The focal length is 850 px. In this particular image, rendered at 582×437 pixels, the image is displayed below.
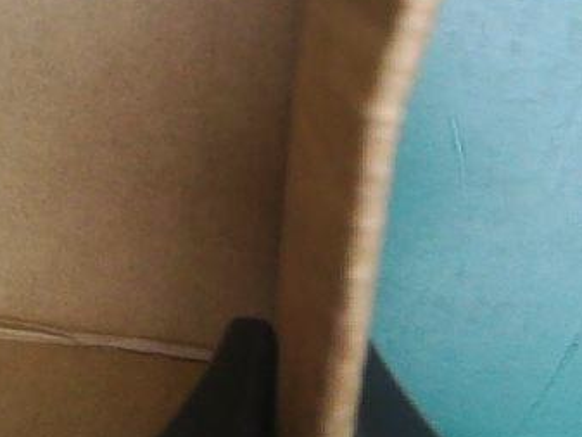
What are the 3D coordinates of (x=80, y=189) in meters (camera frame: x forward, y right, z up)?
(0.183, -0.045, 0.006)

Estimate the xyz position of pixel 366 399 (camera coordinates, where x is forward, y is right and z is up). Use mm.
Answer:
(97, 8, -20)

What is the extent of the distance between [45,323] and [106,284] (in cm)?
1.6

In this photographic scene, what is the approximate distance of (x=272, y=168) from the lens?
18.2cm

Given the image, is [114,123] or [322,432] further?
[114,123]

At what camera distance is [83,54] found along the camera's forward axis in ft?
0.575

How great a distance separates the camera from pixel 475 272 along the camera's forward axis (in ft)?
0.628

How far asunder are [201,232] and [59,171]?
0.033m

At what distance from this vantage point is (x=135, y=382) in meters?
0.182

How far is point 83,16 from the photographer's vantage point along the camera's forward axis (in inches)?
6.82

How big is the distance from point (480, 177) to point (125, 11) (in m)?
0.084

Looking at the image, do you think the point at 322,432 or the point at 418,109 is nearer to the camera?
the point at 322,432

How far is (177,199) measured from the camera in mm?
184

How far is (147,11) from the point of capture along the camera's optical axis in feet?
0.568

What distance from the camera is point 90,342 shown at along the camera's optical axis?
0.626 ft

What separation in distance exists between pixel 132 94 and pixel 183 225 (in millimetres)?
30

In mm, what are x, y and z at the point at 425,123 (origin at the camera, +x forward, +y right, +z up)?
(182, 29, 20)

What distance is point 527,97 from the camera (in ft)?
0.594

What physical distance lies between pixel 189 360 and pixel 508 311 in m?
0.072
